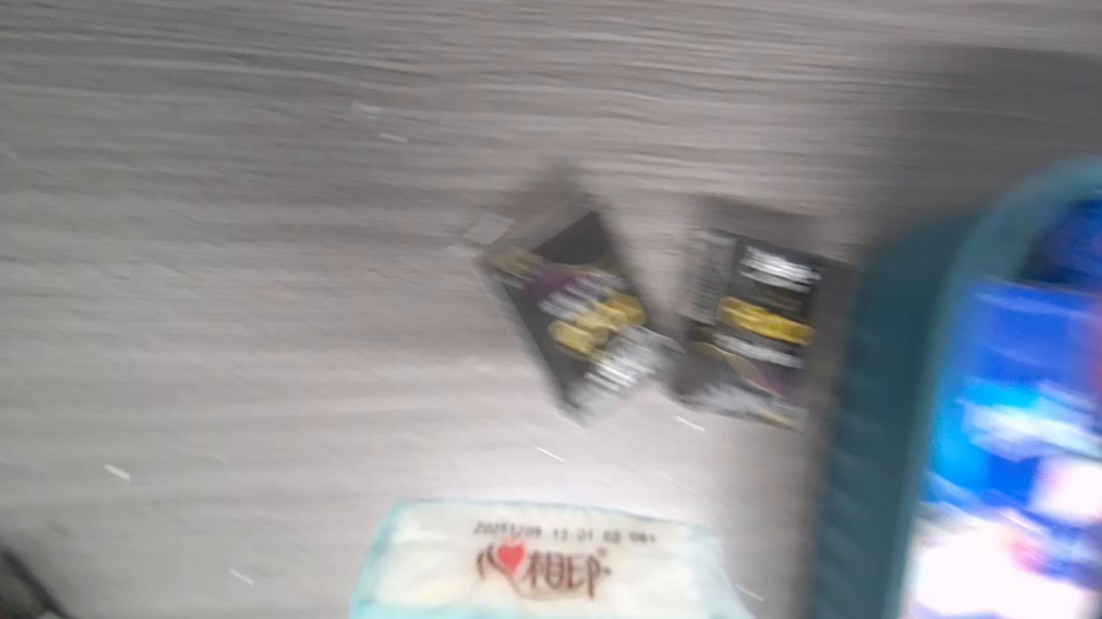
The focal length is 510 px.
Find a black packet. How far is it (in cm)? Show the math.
Location: (765, 292)
Edges: (737, 415), (782, 212)
Size in the image = sqrt((782 - 737)^2 + (415 - 212)^2) = 208 px
Physical size: about 8.1 cm
Depth = focal length * physical size / size in the image = 510 * 8.1 / 208 = 19.9 cm
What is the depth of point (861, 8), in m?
0.20
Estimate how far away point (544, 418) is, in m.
0.21
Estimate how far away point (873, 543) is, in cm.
18.3
